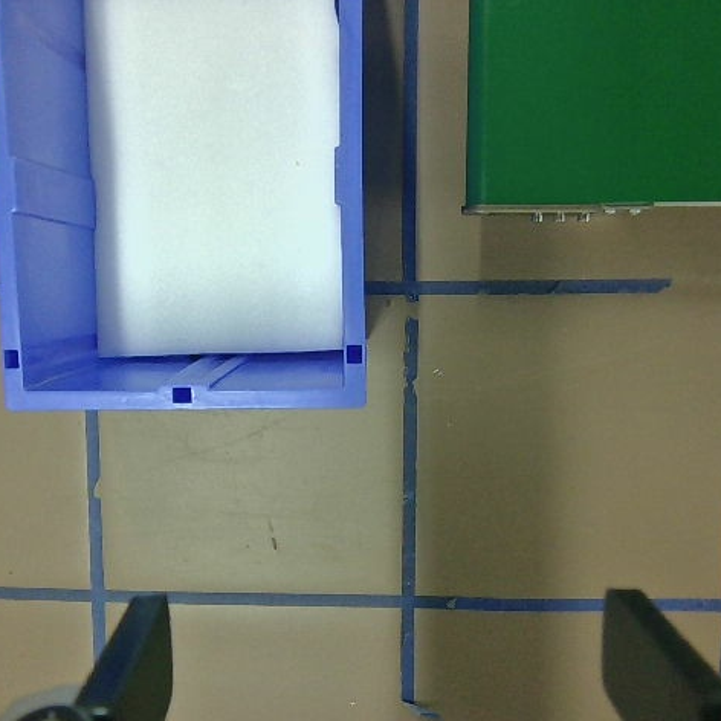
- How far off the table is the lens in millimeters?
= 517
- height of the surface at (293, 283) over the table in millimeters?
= 30
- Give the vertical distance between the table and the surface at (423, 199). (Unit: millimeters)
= 0
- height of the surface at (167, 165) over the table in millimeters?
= 30
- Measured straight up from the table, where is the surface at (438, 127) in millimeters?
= 0
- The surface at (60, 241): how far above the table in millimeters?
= 81
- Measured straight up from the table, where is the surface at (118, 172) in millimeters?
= 31
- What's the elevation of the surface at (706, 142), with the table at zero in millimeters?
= 70
